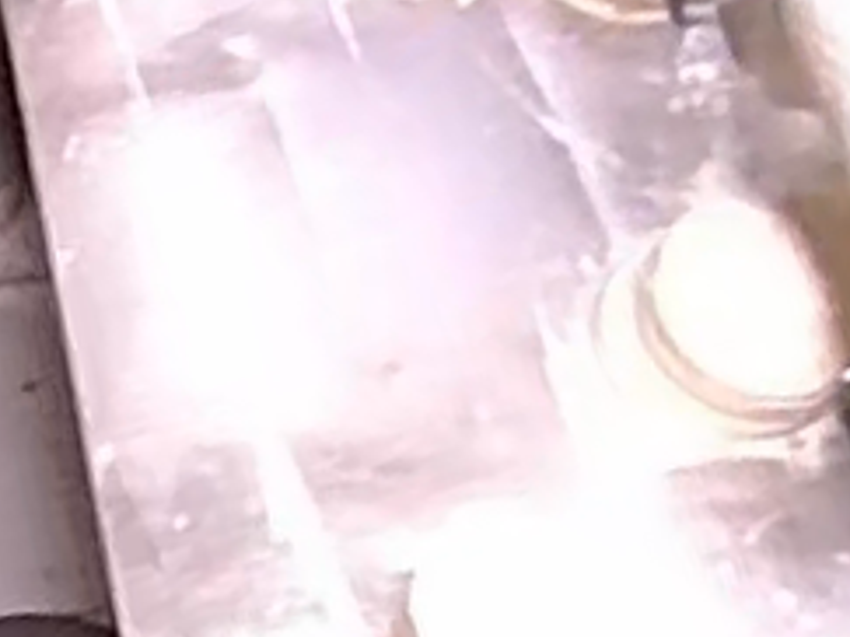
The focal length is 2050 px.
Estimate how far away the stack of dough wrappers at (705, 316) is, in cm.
66.9
